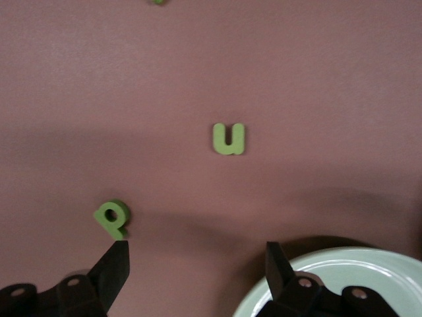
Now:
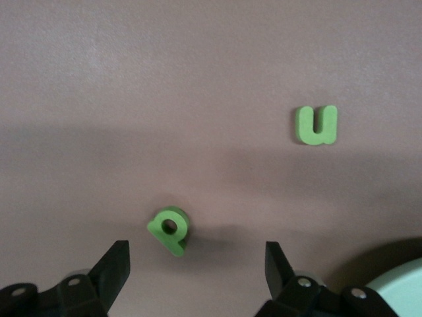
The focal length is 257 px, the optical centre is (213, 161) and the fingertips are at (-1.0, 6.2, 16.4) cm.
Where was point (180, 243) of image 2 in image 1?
[119, 229]
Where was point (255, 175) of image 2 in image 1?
[181, 176]
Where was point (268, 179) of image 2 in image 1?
[191, 181]
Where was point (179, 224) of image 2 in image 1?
[119, 214]
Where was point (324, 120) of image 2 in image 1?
[234, 135]
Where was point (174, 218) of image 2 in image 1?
[115, 208]
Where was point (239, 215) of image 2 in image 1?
[169, 209]
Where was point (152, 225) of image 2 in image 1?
[97, 213]
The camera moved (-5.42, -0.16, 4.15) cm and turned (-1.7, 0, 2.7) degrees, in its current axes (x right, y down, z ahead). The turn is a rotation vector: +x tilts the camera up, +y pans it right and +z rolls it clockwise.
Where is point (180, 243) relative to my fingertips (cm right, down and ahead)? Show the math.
Match in image 1: (119, 229)
Lens distortion: small
Corrected for the turn = (119, 229) rotated by (1.7, 0, -2.7) degrees = (123, 225)
Parallax in x = 123 − 180 = -57 px
Pixels from centre = 123 − 213 = -90 px
Depth = (focal length × move right − pixels from centre × move ahead) ÷ parallax = (257 × (-5.42) − (-90) × 4.15) ÷ (-57) = (-1392.94 − (-373.5)) ÷ (-57) = -1019.44 ÷ (-57) = 17.9 cm
Right of the camera = (x − centre x) × depth ÷ focal length = (180 − 213) × 17.9 ÷ 257 = -2.3 cm
Down from the camera = (y − centre y) × depth ÷ focal length = (243 − 161) × 17.9 ÷ 257 = 5.7 cm
From the fingertips = (right, down, depth) − fingertips = (-2.3, 5.7, 17.9) − (-1.0, 6.2, 16.4) = (-1.3, -0.5, 1.5) cm
Would closing now pinch that exact spot? no
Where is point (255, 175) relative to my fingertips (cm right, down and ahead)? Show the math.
Match in image 1: (181, 176)
Lens distortion: small
Corrected for the turn = (181, 176) rotated by (1.7, 0, -2.7) degrees = (182, 170)
Parallax in x = 182 − 255 = -73 px
Pixels from centre = 182 − 213 = -31 px
Depth = (focal length × move right − pixels from centre × move ahead) ÷ parallax = (257 × (-5.42) − (-31) × 4.15) ÷ (-73) = (-1392.94 − (-128.65)) ÷ (-73) = -1264.29 ÷ (-73) = 17.3 cm
Right of the camera = (x − centre x) × depth ÷ focal length = (255 − 213) × 17.3 ÷ 257 = 2.8 cm
Down from the camera = (y − centre y) × depth ÷ focal length = (175 − 161) × 17.3 ÷ 257 = 0.9 cm
From the fingertips = (right, down, depth) − fingertips = (2.8, 0.9, 17.3) − (-1.0, 6.2, 16.4) = (3.8, -5.3, 0.9) cm
Would closing now pinch that exact spot? no
